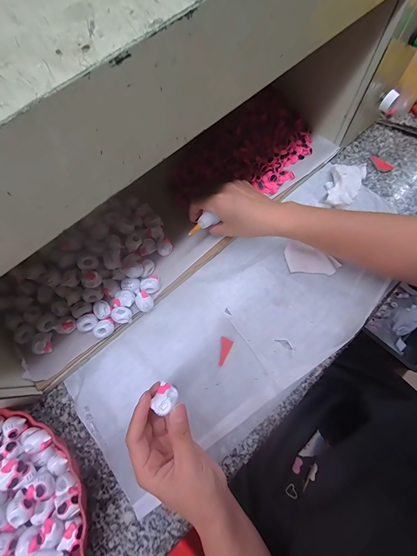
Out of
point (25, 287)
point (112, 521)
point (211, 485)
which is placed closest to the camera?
point (211, 485)

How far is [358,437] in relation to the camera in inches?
10.29

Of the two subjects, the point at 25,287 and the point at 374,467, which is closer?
the point at 374,467

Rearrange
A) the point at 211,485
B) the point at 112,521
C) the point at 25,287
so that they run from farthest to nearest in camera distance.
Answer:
the point at 25,287 > the point at 112,521 > the point at 211,485

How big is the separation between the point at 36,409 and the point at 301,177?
49.3 cm

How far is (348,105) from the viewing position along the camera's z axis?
36.8 centimetres

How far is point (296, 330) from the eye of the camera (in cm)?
34.2

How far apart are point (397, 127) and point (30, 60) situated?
57.0 cm

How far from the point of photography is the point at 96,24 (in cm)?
12.2

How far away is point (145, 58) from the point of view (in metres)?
0.125

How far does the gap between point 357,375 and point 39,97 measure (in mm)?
499

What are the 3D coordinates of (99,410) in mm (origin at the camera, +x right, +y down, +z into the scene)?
(-134, 164, 324)

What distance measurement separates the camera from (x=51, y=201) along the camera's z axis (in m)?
0.144

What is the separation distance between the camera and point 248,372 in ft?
1.073

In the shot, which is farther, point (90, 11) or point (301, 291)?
point (301, 291)

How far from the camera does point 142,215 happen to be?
1.272ft

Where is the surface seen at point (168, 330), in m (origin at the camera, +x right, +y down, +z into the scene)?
(-0.053, 0.071, 0.351)

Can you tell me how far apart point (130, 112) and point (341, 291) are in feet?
1.070

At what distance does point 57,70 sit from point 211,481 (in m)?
0.298

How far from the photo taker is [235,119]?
0.410 metres

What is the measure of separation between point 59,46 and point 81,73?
2.1 cm

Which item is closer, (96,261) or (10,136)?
(10,136)

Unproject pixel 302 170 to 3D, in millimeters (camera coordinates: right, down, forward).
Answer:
(146, -169, 407)
